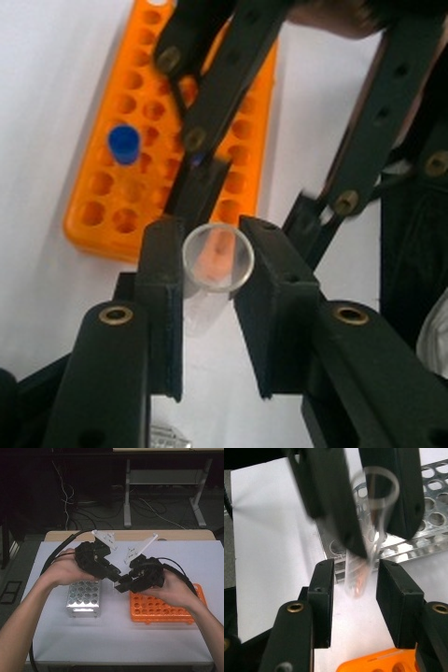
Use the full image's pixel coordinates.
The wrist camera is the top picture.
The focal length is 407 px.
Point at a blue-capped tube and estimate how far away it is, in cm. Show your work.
Position in the image: (122, 144)
Opposite edges: (123, 124), (123, 165)
Apparent size = 165 - 124 = 41 px
Real size: about 2.0 cm
Distance from the camera = focal length * real size / apparent size = 407 * 2.0 / 41 = 19.9 cm
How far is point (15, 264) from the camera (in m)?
0.302
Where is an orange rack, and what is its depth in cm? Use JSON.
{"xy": [150, 141], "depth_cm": 29.7}
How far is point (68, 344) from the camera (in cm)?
28.6
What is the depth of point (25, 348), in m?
0.282
